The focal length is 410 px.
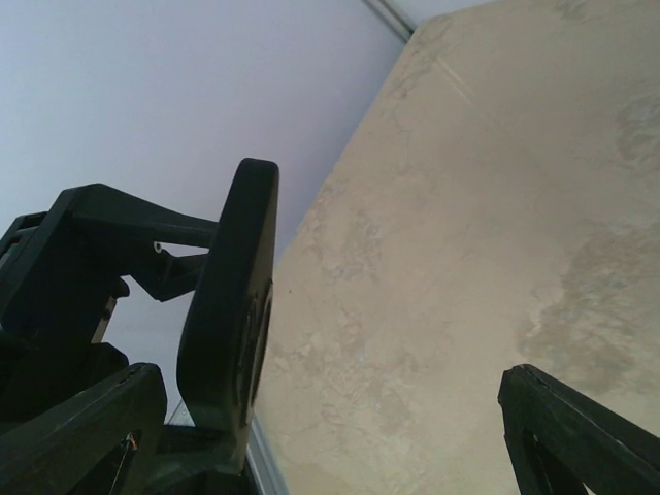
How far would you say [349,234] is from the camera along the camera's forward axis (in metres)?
0.62

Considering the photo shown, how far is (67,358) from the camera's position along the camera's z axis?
0.528 ft

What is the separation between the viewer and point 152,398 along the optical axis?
0.292 feet

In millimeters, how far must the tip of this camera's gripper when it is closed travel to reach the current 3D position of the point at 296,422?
477

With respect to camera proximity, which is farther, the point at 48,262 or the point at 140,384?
the point at 48,262

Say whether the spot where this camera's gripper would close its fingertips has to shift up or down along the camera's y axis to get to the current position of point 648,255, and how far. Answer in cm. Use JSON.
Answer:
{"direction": "up", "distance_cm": 2.6}

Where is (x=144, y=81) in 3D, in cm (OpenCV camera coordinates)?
(-28.7, -25.3, 62.0)

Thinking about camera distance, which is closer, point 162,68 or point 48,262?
point 48,262

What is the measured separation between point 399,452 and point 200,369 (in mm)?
362

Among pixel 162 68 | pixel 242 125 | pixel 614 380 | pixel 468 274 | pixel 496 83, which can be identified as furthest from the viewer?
pixel 242 125

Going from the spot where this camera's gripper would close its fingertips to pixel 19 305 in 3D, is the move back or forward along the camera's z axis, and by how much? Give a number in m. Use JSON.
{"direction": "forward", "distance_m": 0.043}

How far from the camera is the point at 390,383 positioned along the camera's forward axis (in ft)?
1.43

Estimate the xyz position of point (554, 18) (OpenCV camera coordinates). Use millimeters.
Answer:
(266, -270, 474)

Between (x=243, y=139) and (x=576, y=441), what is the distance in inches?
27.88

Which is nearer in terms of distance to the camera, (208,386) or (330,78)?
(208,386)

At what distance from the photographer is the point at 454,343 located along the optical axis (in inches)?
15.57

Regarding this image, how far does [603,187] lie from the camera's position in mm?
347

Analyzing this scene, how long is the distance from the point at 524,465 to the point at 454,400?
0.31 metres

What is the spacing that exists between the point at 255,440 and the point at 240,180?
0.55m

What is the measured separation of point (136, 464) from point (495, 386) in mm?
330

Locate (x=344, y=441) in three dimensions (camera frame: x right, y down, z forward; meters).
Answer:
(0.017, 0.220, 0.449)

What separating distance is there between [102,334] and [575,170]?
39.9 centimetres

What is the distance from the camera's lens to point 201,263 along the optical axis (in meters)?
0.20

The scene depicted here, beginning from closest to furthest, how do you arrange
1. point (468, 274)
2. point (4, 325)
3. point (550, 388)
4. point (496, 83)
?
point (550, 388)
point (4, 325)
point (468, 274)
point (496, 83)

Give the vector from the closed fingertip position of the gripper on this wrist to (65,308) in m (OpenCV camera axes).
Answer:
(-0.106, -0.008, 0.064)

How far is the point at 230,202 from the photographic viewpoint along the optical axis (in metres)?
0.11

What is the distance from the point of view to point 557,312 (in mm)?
332
